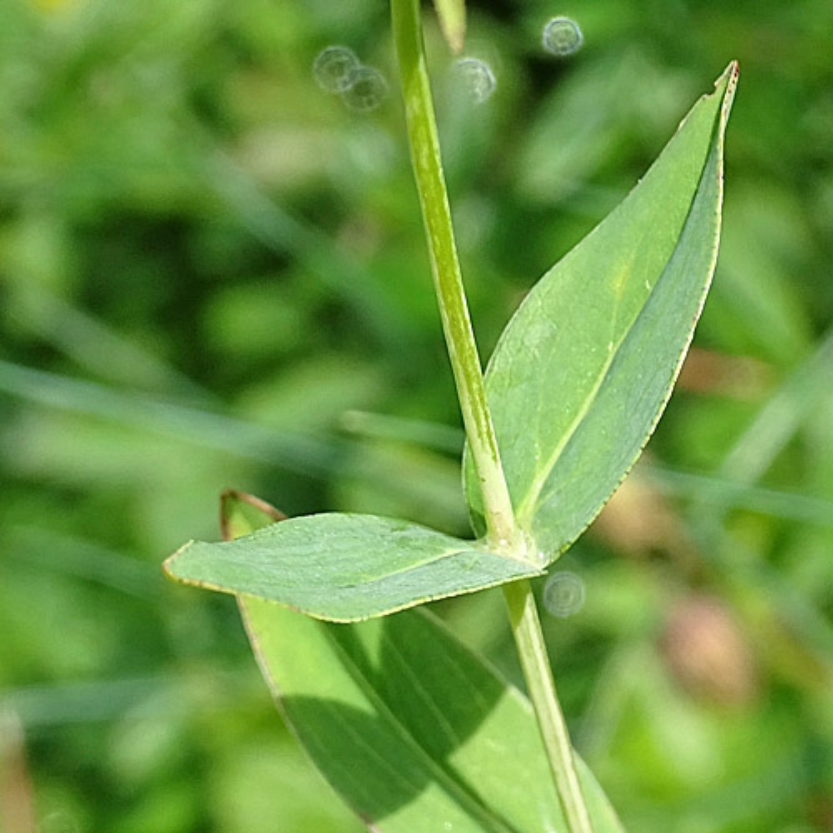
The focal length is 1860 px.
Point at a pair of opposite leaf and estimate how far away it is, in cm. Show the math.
Location: (535, 405)
Edge pixels: (320, 615), (735, 65)
Span in the image = √((735 − 320)² + (615 − 65)²) = 689 px
Physical span ≈ 6.5 cm
Depth = focal length × physical span ÷ span in the image = 1860 × 6.5 ÷ 689 = 17.5 cm
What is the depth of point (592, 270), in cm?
18.2
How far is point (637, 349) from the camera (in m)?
0.177
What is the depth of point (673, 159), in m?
0.177
